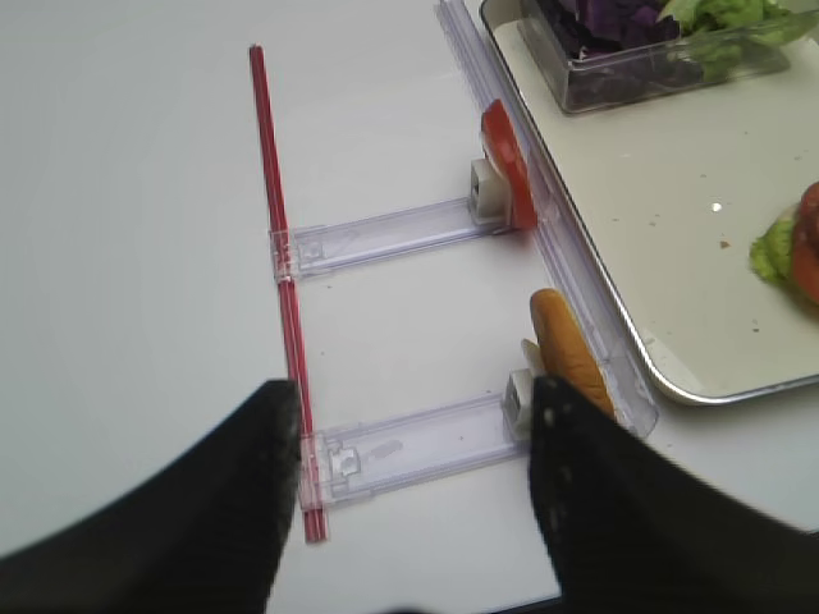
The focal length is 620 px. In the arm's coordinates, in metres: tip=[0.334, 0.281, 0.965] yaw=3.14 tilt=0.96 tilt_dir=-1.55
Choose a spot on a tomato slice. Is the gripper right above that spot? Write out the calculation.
Tomato slice: at (504, 147)
Going straight down, the gripper lands at: (429, 584)
Offset right in the picture ~ 0.051 m
Offset up in the picture ~ 0.221 m
Picture right, in the arm's axes = (cos(yaw), sin(yaw)) = (cos(3.14), sin(3.14)) = (-1.000, 0.002)
Picture up, in the arm's axes = (-sin(yaw), cos(yaw)) = (-0.002, -1.000)
Move = offset right * picture right + offset up * picture up = 0.051 * (-1.000, 0.002) + 0.221 * (-0.002, -1.000) = (-0.051, -0.221) m
Goal = tip + move = (0.334, 0.281) + (-0.051, -0.221) = (0.283, 0.060) m
Length of the move = sqrt((-0.051)**2 + (-0.221)**2) = 0.227 m
Lined up (within 0.02 m)? 0.227 >= 0.02, so no
